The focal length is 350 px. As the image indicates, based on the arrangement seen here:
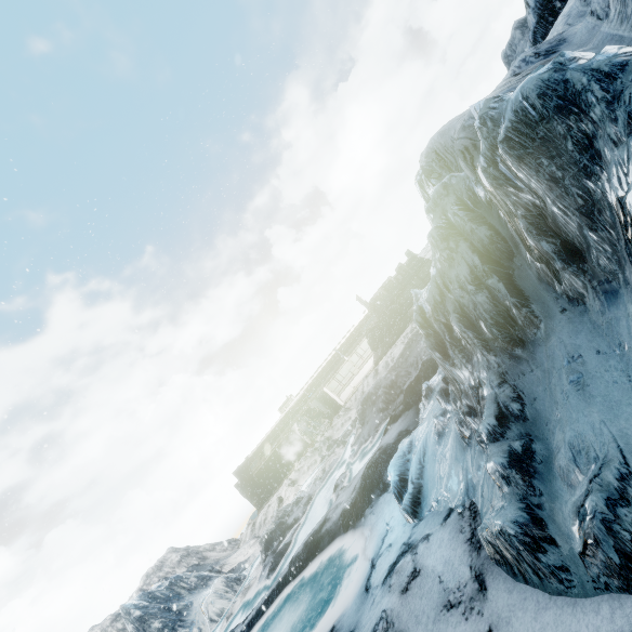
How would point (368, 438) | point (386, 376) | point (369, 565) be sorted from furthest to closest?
point (386, 376)
point (368, 438)
point (369, 565)

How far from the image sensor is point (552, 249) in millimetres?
4253

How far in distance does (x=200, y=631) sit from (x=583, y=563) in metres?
26.3

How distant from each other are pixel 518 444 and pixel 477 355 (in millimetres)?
1416

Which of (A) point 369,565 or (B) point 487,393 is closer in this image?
(B) point 487,393

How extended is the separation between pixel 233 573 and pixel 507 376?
1195 inches

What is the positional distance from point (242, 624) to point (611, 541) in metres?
16.8

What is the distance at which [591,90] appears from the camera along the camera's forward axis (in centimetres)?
317

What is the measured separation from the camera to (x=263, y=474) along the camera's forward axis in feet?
121

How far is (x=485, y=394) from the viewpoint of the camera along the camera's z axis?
17.1 feet

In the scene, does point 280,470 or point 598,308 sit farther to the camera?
point 280,470

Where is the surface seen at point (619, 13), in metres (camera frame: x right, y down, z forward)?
(4.81, -4.80, 5.44)

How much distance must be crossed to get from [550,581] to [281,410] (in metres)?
40.7

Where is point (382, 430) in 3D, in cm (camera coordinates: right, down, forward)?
(362, 614, 1884)

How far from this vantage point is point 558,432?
4.16 metres

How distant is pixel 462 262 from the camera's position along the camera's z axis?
5.77 metres

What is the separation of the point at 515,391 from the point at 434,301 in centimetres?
205

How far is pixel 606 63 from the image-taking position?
3050 millimetres

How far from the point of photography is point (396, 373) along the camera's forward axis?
20.8 metres

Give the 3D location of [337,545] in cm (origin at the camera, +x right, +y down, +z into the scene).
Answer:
(76, 808, 1234)

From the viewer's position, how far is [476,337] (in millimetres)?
5421

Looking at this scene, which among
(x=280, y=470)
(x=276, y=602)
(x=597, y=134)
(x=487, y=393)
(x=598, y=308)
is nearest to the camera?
(x=597, y=134)

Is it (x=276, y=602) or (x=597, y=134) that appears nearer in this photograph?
(x=597, y=134)
